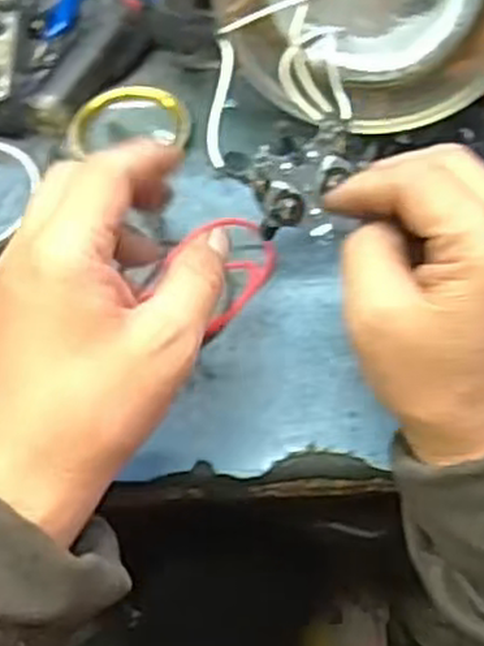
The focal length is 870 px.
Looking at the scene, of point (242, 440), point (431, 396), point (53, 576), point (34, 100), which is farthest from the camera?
point (34, 100)

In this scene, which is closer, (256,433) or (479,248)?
(479,248)

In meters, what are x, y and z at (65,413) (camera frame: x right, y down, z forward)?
(-0.064, 0.032, 0.319)

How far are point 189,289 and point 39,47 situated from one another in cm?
29.6

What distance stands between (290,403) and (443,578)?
110mm

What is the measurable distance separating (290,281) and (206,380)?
72mm

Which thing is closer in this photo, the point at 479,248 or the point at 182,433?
the point at 479,248

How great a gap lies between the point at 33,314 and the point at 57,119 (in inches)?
8.81

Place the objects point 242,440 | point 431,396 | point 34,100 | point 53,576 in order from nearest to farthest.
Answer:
point 53,576 < point 431,396 < point 242,440 < point 34,100

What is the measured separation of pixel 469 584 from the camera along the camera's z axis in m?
0.348

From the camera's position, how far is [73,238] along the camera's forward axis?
0.328m

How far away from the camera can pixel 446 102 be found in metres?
0.450

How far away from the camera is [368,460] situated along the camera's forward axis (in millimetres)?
403

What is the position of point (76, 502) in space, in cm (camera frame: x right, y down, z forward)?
(-6.1, 6.5, 32.6)

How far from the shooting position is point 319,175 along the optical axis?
42.5 centimetres

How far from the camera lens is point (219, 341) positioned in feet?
1.453

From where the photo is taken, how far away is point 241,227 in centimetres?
47.2

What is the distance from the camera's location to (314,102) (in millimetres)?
433

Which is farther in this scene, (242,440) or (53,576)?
(242,440)

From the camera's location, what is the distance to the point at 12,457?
321 mm

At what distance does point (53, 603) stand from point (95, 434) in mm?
59

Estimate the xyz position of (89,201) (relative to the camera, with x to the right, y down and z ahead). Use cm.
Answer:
(-5.9, -4.7, 33.6)

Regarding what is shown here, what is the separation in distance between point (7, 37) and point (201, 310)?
10.86 inches
